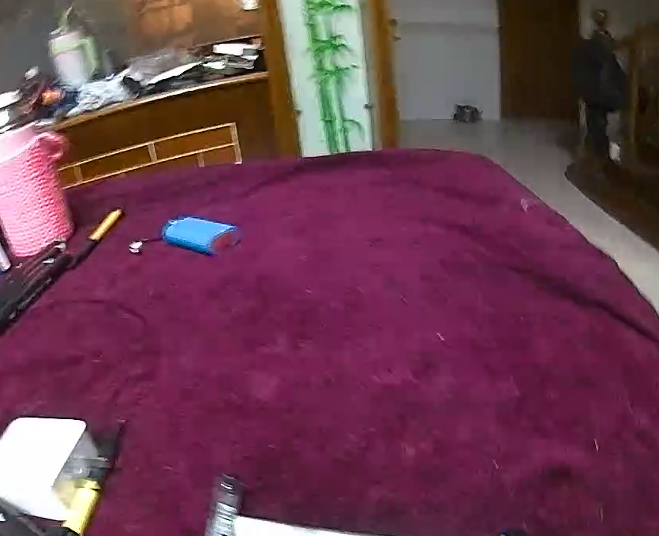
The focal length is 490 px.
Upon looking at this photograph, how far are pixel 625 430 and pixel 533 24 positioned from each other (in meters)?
4.99

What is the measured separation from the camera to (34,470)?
0.17 m

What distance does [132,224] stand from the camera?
0.50 meters

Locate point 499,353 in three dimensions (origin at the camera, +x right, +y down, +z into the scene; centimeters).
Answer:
(9.7, 4.4, 26.0)

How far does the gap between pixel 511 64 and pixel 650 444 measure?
4865 mm

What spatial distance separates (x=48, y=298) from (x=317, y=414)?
0.940 ft

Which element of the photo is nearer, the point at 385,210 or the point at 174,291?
the point at 174,291

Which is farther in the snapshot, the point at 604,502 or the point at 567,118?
the point at 567,118

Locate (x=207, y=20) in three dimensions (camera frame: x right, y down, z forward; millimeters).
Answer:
(-304, -692, 1174)

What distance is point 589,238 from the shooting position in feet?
6.89

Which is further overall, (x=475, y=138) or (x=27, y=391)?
(x=475, y=138)

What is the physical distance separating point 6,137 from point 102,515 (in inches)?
16.39

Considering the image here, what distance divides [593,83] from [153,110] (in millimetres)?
2643

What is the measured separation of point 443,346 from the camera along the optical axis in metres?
0.27

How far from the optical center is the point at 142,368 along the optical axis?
0.27m

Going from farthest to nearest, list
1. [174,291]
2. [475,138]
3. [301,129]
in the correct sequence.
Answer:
[475,138]
[301,129]
[174,291]

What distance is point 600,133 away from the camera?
283.2cm

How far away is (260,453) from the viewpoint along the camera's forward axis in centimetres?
20.8

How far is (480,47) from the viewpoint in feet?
13.66

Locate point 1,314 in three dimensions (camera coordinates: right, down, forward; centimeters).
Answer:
(-27.1, 2.4, 33.8)

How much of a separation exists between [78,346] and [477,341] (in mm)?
263

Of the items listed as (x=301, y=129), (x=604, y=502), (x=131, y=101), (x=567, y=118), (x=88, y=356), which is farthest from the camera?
(x=567, y=118)

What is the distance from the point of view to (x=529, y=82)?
431.5cm
